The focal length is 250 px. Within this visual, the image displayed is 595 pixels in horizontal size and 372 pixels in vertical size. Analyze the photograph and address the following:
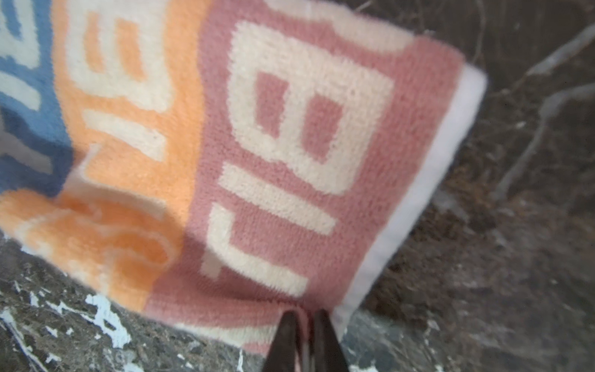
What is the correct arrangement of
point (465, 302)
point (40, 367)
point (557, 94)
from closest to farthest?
point (557, 94)
point (465, 302)
point (40, 367)

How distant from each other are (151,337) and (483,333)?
16.7cm

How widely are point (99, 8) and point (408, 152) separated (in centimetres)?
9.6

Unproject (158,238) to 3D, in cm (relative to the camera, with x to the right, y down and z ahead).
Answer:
(-5.5, 1.9, 10.2)

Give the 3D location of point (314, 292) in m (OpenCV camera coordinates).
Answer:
(0.006, 0.036, 0.091)

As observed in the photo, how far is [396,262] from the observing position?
94 millimetres

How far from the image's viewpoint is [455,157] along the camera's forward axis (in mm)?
80

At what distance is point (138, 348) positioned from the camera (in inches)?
6.22

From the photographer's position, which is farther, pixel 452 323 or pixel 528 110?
pixel 452 323

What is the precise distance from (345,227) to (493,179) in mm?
49

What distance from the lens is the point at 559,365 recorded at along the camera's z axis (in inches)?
3.36

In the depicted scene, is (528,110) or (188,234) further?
(188,234)

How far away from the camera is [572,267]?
7.7cm

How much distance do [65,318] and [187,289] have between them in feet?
0.470

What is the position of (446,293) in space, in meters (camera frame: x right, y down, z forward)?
(0.054, 0.037, 0.091)

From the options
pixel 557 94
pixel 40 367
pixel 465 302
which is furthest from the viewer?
pixel 40 367

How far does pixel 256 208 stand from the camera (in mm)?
85

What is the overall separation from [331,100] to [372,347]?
0.097 meters

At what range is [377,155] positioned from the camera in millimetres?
65

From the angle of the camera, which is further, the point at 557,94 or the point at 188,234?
the point at 188,234

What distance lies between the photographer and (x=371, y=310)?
0.103m

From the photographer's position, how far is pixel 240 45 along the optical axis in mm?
64

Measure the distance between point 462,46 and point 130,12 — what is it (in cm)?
9.5
